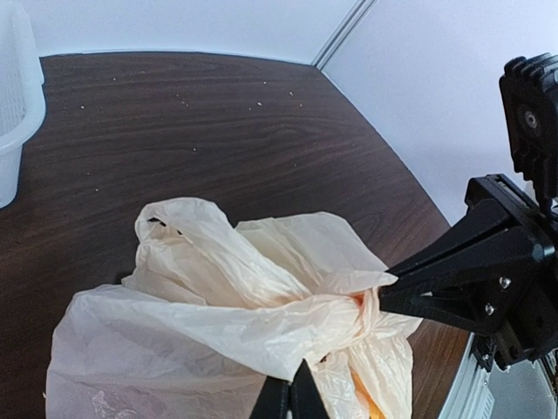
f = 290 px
What's the distance to pixel 214,323 from the camera position?
0.095 m.
What's the distance to pixel 385,188 from the camera position?
0.531 m.
What's the distance to pixel 48,344 from the camera position?
0.154 m.
What's the distance to pixel 341,332 from the camera position?
0.109 m.
What's the distance to pixel 328,151 from the camera position?
0.492 m.
What's the distance to pixel 248,260 from the camera position?
0.123 m.
